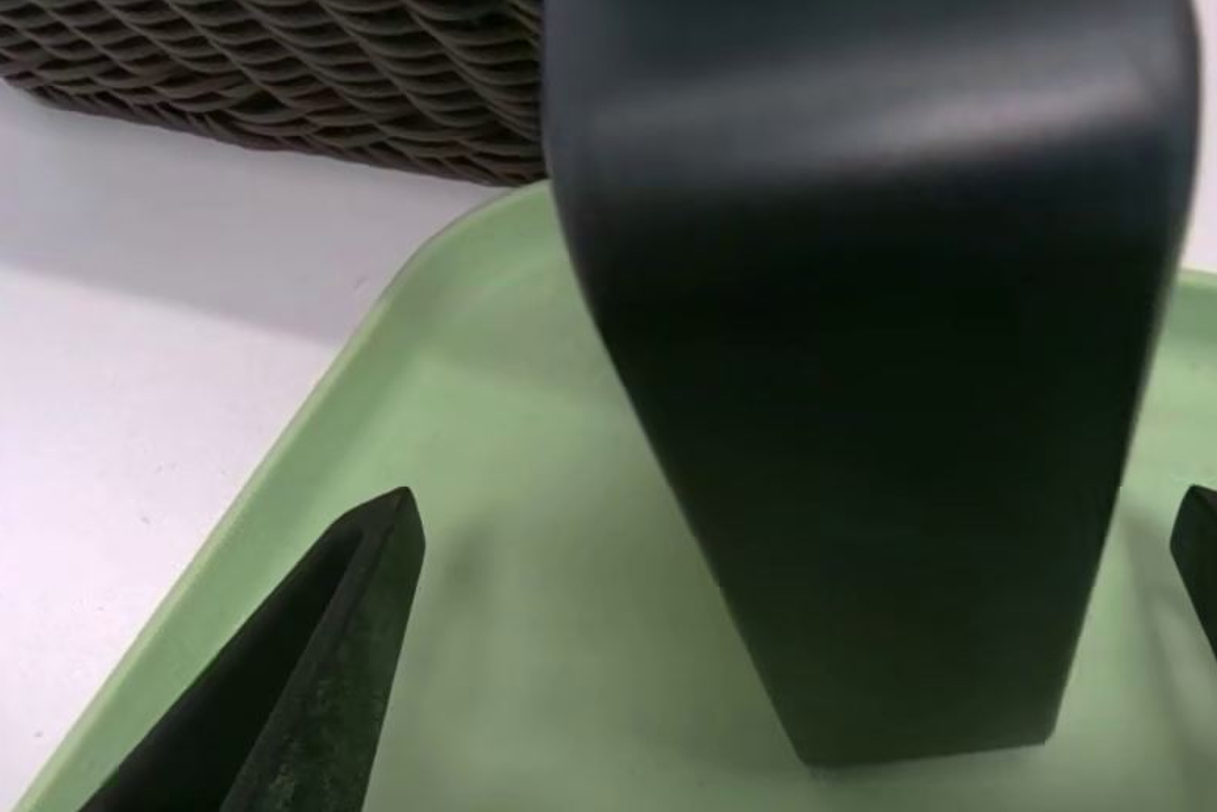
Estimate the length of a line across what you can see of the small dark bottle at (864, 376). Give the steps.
True size ~ 3.3 cm
Edges: (620, 376), (1145, 376)
Size in the image = 1145 - 620 = 525 px
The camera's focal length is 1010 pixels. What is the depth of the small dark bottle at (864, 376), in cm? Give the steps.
Depth = focal length * true size / size in the image = 1010 * 3.3 / 525 = 6.3 cm
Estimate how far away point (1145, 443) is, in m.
0.155
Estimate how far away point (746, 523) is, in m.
0.079
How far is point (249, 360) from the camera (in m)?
0.204
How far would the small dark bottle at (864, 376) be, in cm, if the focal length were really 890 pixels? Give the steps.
Depth = focal length * true size / size in the image = 890 * 3.3 / 525 = 5.6 cm
